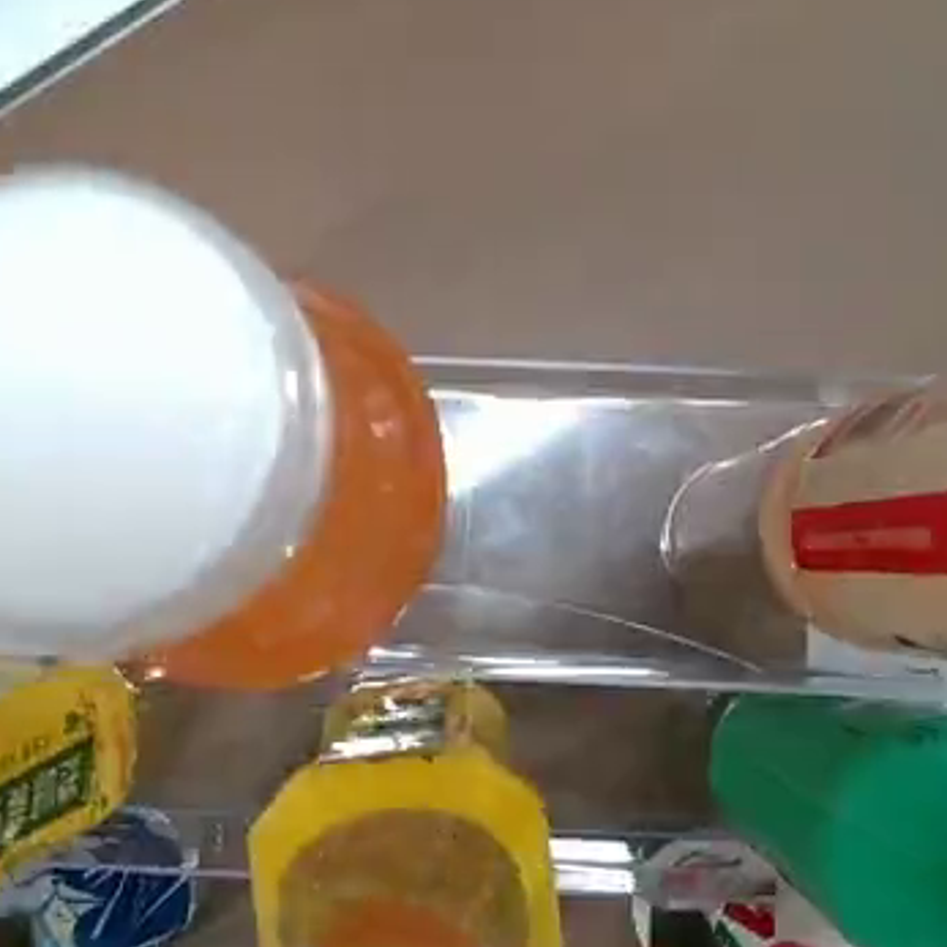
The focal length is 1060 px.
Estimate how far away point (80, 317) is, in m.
0.081
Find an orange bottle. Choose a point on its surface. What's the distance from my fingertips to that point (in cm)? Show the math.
Where the fingertips would meet: pixel (352, 920), depth: about 15.6 cm
Orange bottle: pixel (129, 448), depth: about 8.2 cm
Forward = object depth - fingertip depth = 8.2 - 15.6 = -7.4 cm
Right of the fingertips: about -1.3 cm
Down from the fingertips: about -6.2 cm
Total distance = sqrt(forward^2 + right^2 + down^2) = sqrt((-7.4)^2 + (-1.3)^2 + (-6.2)^2) = 9.7 cm
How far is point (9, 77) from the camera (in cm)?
47.5
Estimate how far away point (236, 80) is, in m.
0.467
